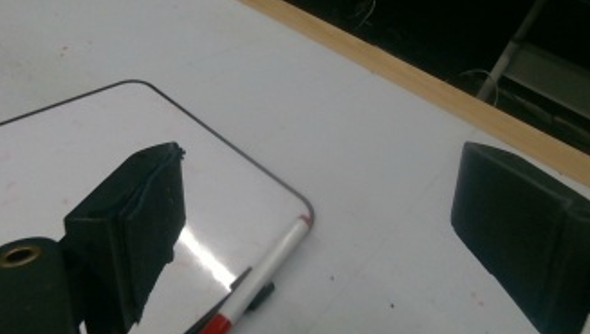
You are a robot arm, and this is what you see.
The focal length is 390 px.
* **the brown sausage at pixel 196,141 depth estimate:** No brown sausage visible
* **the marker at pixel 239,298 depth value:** 202 mm
